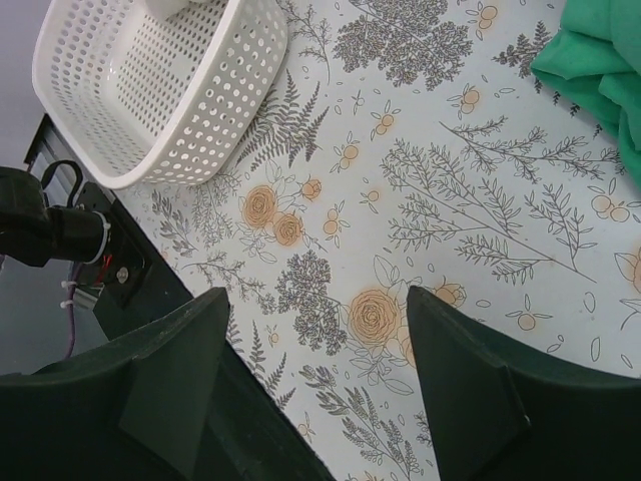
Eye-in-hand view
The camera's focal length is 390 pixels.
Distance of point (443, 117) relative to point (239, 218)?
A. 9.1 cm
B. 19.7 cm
B.
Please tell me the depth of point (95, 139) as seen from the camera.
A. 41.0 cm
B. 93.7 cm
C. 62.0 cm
A.
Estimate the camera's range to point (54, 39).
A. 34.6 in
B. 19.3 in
B.
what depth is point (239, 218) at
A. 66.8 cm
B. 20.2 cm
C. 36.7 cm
C.
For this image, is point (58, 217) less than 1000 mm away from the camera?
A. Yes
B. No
A.
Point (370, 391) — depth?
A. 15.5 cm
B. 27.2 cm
B.
